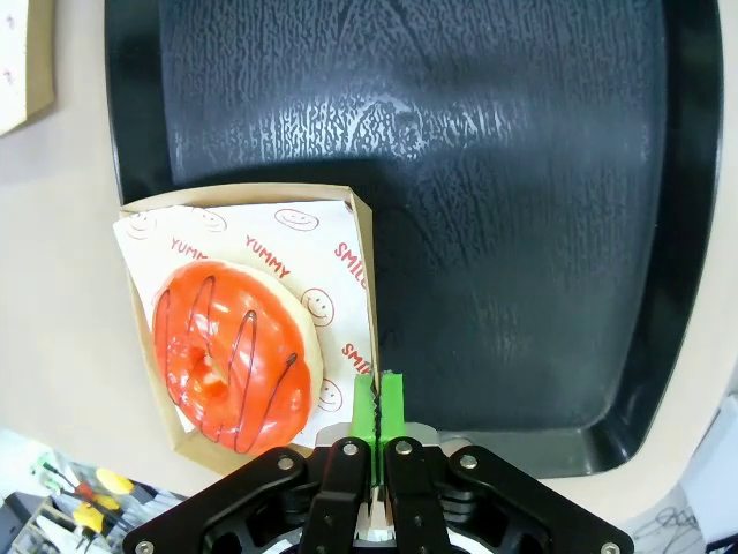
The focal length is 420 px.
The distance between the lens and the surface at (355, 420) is 4.7 in.
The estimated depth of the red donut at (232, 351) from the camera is 5.9 in.
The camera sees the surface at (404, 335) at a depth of 8.5 in.
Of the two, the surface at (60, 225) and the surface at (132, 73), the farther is the surface at (60, 225).
